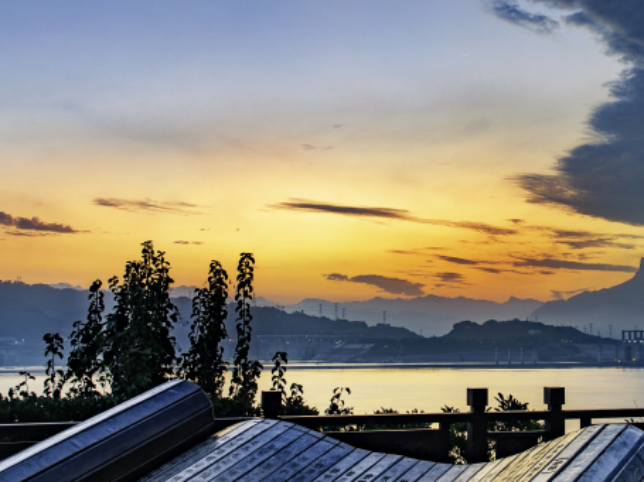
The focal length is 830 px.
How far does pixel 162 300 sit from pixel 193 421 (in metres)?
6.18

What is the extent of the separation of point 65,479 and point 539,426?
540 centimetres

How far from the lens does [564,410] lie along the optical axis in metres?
7.25

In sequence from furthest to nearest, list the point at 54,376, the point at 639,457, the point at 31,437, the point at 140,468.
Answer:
the point at 54,376 → the point at 31,437 → the point at 140,468 → the point at 639,457

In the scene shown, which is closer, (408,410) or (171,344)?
(408,410)

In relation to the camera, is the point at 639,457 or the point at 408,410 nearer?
the point at 639,457

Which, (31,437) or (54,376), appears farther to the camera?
(54,376)

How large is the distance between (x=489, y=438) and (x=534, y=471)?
5020 mm

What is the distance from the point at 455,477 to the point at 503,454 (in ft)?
14.1

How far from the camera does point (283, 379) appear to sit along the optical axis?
8656 millimetres

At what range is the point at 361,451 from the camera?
352 centimetres

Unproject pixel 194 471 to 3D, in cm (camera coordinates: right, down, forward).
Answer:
(-43, 82, 310)

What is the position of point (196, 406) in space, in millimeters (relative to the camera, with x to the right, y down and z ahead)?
(-475, 657, 3468)

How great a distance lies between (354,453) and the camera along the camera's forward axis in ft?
11.5

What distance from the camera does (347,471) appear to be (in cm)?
329

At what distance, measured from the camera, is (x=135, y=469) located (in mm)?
3116

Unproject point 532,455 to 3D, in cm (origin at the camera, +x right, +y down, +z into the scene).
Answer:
(71, 72, 273)

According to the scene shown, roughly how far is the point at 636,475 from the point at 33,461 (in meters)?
1.89

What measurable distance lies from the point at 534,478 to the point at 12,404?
6.29 m

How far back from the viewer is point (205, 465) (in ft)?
10.3

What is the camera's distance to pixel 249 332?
31.6ft

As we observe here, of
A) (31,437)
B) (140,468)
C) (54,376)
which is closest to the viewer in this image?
(140,468)

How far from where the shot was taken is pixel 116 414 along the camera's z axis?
3245 millimetres
